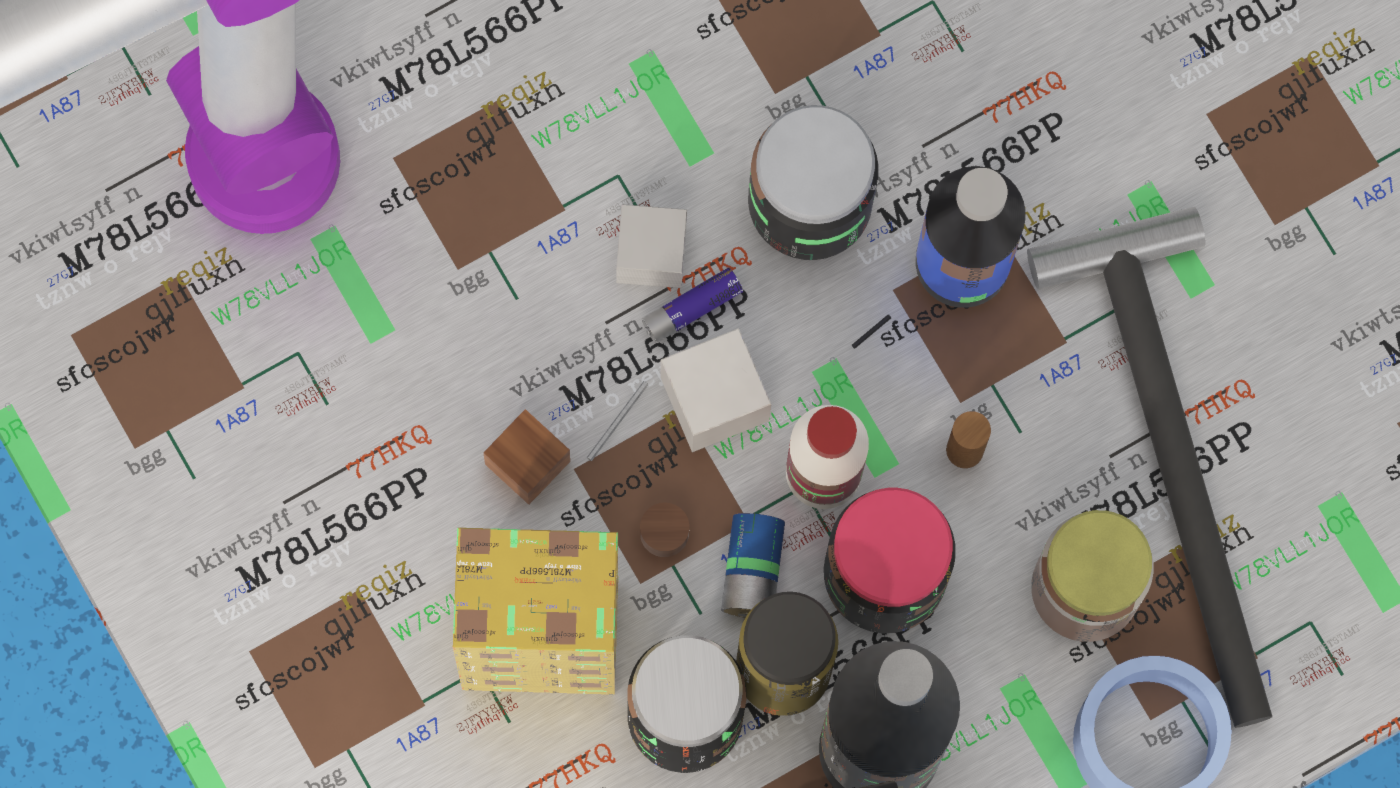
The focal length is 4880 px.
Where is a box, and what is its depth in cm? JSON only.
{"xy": [536, 610], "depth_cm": 289.0}
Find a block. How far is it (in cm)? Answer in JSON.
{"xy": [715, 390], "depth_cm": 304.1}
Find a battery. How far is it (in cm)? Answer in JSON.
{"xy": [692, 305], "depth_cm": 308.8}
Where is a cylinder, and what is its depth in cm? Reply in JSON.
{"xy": [968, 439], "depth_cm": 302.7}
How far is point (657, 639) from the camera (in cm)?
306.1
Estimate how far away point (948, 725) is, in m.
2.854
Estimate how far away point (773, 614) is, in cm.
293.4
